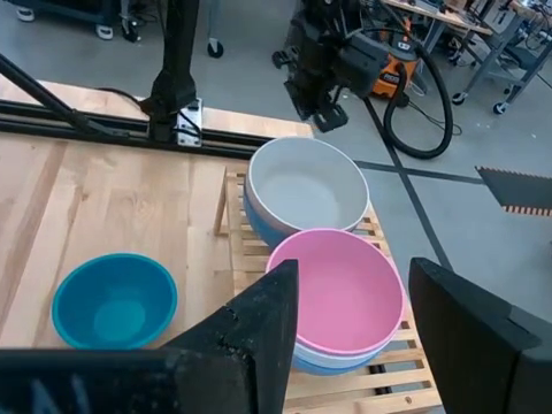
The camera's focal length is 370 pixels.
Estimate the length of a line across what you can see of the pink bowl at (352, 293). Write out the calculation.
Real size ≈ 14.1 cm
Opposite edges: (314, 229), (366, 352)
Apparent size = sqrt((366 - 314)^2 + (352 - 229)^2) = 134 px
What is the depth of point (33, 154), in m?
0.698
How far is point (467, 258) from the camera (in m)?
2.220
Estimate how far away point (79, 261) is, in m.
0.594
